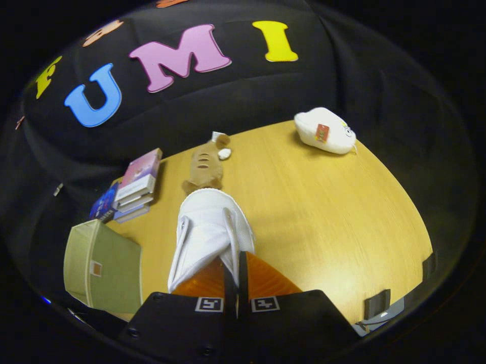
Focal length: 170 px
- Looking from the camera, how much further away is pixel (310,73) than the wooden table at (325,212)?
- ~23.1cm
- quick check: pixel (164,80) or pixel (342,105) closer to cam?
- pixel (164,80)
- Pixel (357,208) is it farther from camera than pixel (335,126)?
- no
